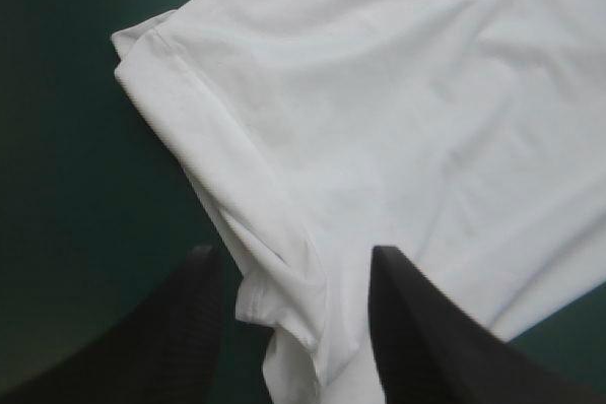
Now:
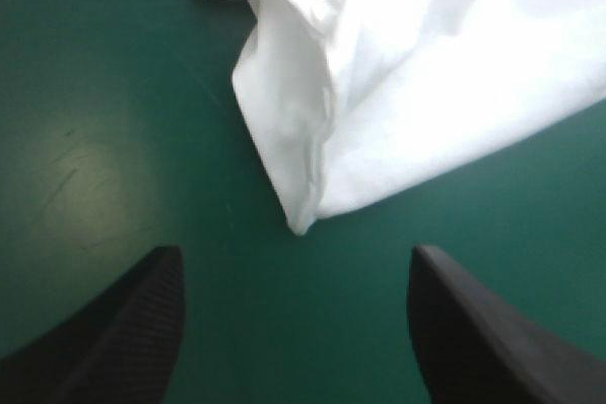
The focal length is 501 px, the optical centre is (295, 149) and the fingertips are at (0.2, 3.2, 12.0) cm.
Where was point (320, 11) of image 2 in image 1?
[309, 340]
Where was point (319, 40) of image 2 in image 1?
[309, 354]
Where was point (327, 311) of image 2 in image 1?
out of view
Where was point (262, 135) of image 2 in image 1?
[279, 402]
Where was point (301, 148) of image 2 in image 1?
out of view
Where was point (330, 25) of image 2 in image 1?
[314, 347]
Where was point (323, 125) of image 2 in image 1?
[314, 398]
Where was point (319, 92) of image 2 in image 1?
[310, 379]
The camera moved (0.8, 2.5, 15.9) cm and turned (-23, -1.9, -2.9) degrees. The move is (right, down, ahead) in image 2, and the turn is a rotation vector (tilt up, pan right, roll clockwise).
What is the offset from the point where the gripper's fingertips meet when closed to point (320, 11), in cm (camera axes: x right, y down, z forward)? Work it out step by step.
Match in image 1: (309, 340)
Lens distortion: small
With the camera's turn undone = (309, 340) rotated by (23, 1.9, 2.9) degrees = (320, 131)
Shift in y = 131 - 11 = 120 px
Pixels from centre = 131 - 149 = -18 px
Depth = (focal length * move down - pixels from centre * move ahead) / shift = (501 * 2.5 - (-18) * 15.9) / 120 = (1252.5 - (-286.2)) / 120 = 1538.7 / 120 = 12.8 cm
Right of the camera = (x - centre x) * depth / focal length = (320 - 295) * 12.8 / 501 = 0.6 cm
Down from the camera = (y - centre y) * depth / focal length = (11 - 149) * 12.8 / 501 = -3.5 cm
From the fingertips = (right, down, depth) - fingertips = (0.6, -3.5, 12.8) - (0.2, 3.2, 12.0) = (0.4, -6.7, 0.8) cm
Would closing now pinch that exact spot? no
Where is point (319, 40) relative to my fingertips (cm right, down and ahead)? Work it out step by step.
Match in image 1: (309, 354)
Lens distortion: small
With the camera's turn undone = (309, 354) rotated by (23, 1.9, 2.9) degrees = (319, 143)
Shift in y = 143 - 40 = 103 px
Pixels from centre = 143 - 149 = -6 px
Depth = (focal length * move down - pixels from centre * move ahead) / shift = (501 * 2.5 - (-6) * 15.9) / 103 = (1252.5 - (-95.4)) / 103 = 1347.9 / 103 = 13.1 cm
Right of the camera = (x - centre x) * depth / focal length = (319 - 295) * 13.1 / 501 = 0.6 cm
Down from the camera = (y - centre y) * depth / focal length = (40 - 149) * 13.1 / 501 = -2.9 cm
From the fingertips = (right, down, depth) - fingertips = (0.6, -2.9, 13.1) - (0.2, 3.2, 12.0) = (0.4, -6.1, 1.1) cm
Would closing now pinch that exact spot? no
